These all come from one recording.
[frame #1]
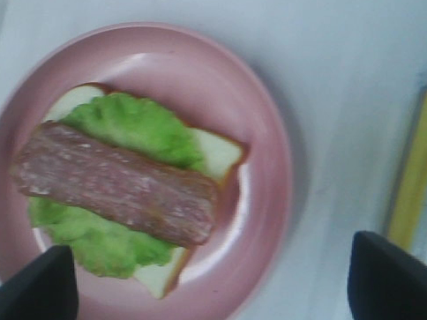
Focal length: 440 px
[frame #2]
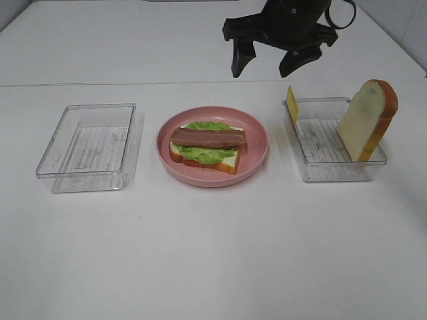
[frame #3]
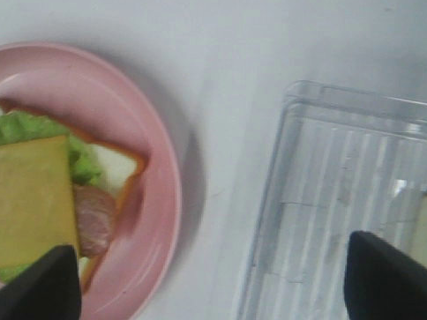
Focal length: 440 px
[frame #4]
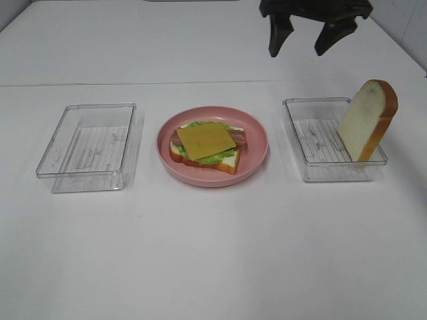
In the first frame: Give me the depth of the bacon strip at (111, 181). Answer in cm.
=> ~28 cm.
